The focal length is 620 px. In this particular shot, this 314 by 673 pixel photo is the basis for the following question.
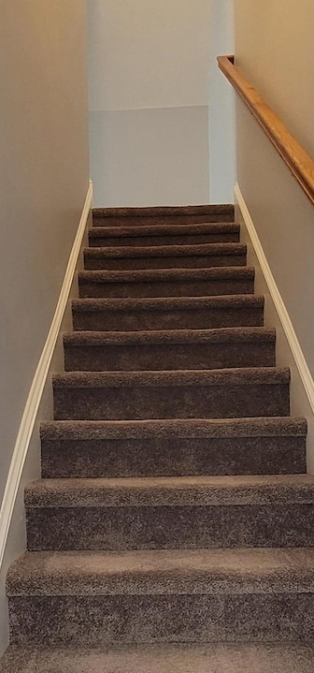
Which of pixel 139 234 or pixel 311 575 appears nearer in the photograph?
pixel 311 575

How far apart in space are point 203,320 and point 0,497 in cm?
135

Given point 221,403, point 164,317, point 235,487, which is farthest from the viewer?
point 164,317

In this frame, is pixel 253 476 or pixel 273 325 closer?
pixel 253 476

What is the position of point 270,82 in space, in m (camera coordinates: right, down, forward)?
(0.44, -0.96, 2.59)

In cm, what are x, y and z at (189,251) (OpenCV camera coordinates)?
(15, -39, 306)

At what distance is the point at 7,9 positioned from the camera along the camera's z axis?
1.82 meters

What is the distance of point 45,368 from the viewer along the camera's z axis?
6.65 ft

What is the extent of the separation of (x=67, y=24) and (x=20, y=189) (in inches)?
55.9

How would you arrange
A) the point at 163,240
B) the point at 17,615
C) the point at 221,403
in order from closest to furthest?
the point at 17,615
the point at 221,403
the point at 163,240

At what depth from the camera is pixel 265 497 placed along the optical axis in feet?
5.41

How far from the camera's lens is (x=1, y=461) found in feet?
4.84

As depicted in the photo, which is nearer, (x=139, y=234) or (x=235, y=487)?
(x=235, y=487)

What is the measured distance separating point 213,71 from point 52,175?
3325 millimetres

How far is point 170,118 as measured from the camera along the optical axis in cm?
581

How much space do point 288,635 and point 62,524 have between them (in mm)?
658

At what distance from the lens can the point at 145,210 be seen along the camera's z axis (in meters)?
3.66

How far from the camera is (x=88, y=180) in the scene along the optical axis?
3545 mm

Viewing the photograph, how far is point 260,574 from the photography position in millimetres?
1394

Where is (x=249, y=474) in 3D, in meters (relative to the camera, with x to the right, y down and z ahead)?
(0.29, 0.43, 1.89)

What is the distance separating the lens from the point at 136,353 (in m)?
2.38

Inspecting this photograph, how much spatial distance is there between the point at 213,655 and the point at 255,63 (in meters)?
2.49

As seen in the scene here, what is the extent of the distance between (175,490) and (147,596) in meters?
0.34
